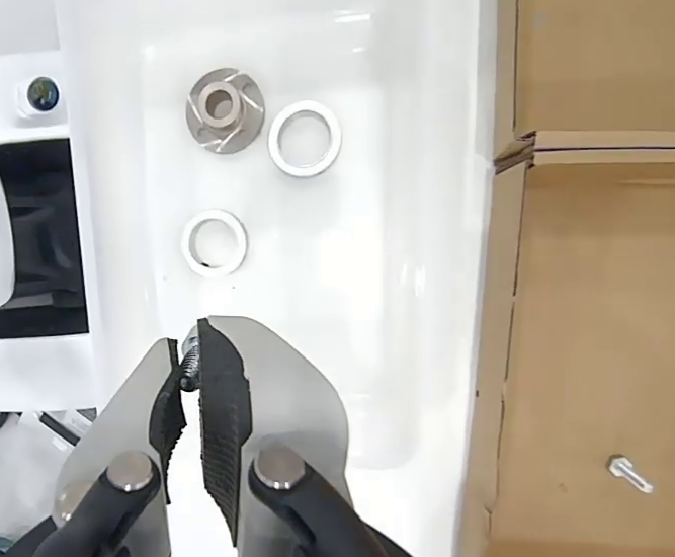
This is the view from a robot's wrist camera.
If I'm looking through this camera, how far away is the hub at (225, 111)?
Answer: 34.0cm
In three-dimensional space, how far apart are the spot at pixel (615, 250) and the hub at (225, 111)?
Answer: 27.8cm
How far away does the spot at pixel (606, 380) sit from the point where this was shot?
Answer: 36.7cm
So how far away from us is the spot at pixel (615, 250) in this picture?
Answer: 36.3cm
What's the depth to the spot at pixel (543, 115)?
Answer: 35.5cm
Give me the direct distance from the spot at pixel (543, 115) to the spot at pixel (654, 69).
Answer: 7.2cm
Checking: how far is the spot at pixel (606, 380) from the spot at pixel (158, 244)?
Answer: 33.9cm
depth of the spot at pixel (663, 13)
Answer: 35.3cm
